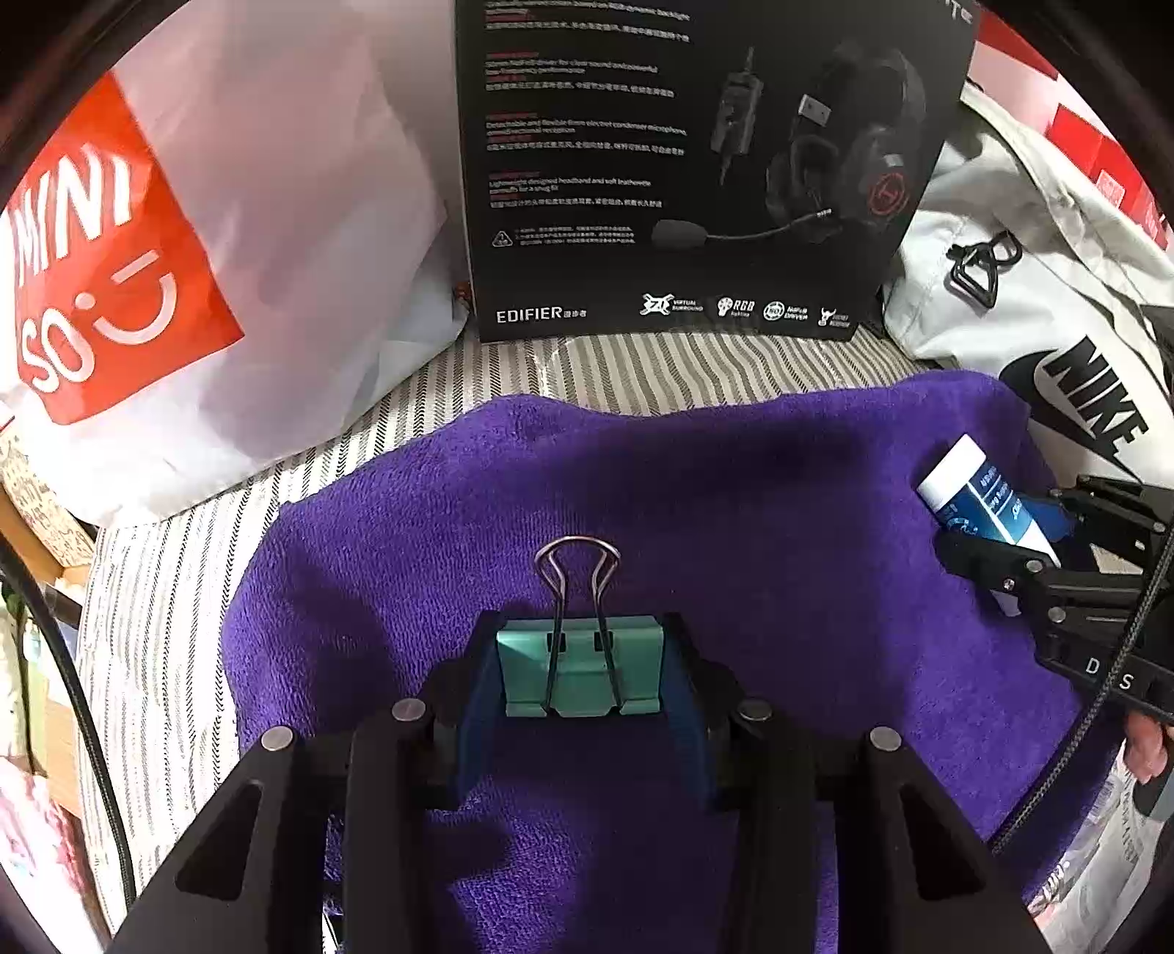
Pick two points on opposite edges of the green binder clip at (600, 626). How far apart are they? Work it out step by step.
True size ≈ 3.8 cm
Edges: (503, 626), (660, 626)
Apparent size = 660 - 503 = 157 px
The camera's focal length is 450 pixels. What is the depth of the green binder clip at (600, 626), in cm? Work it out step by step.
Depth = focal length × true size / apparent size = 450 × 3.8 / 157 = 10.9 cm
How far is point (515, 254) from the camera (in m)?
0.15
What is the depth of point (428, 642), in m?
0.12
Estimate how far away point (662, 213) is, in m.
0.14
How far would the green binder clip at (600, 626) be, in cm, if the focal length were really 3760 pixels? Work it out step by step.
Depth = focal length × true size / apparent size = 3760 × 3.8 / 157 = 91.0 cm
